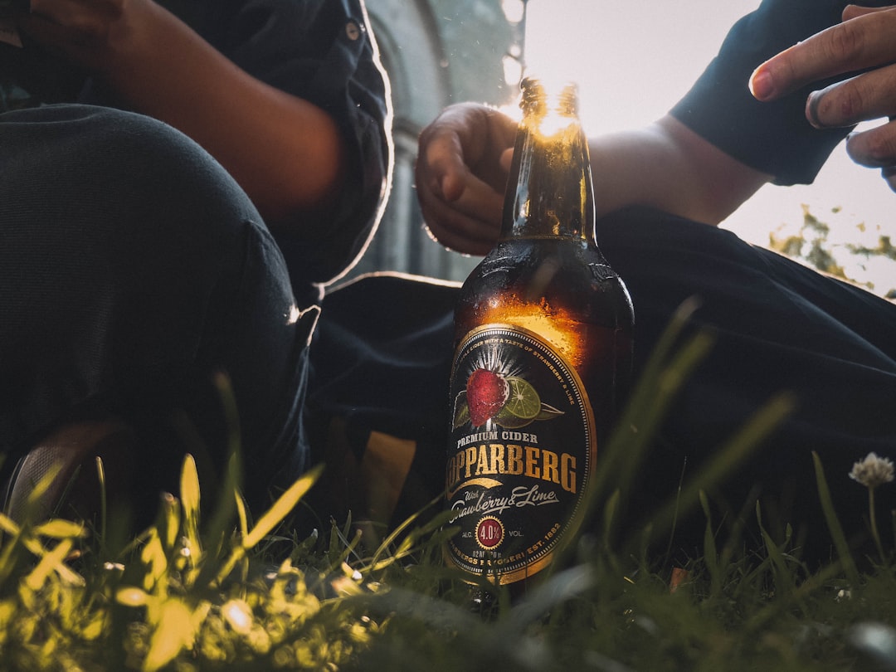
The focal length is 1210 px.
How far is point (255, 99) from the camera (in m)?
0.613
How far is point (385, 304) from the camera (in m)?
0.685
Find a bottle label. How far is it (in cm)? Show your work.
Pixel: (515, 451)
Opposite edges: (512, 581), (518, 328)
Apparent size = √((518 - 512)² + (581 - 328)²) = 253 px
Real size ≈ 10.5 cm
Distance = focal length × real size / apparent size = 1210 × 10.5 / 253 = 50.2 cm
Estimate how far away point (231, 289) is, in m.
0.534
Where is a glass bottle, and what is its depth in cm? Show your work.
Pixel: (535, 358)
Opposite edges: (510, 581), (567, 86)
Apparent size = √((567 - 510)² + (581 - 86)²) = 498 px
Real size ≈ 21.2 cm
Distance = focal length × real size / apparent size = 1210 × 21.2 / 498 = 51.5 cm
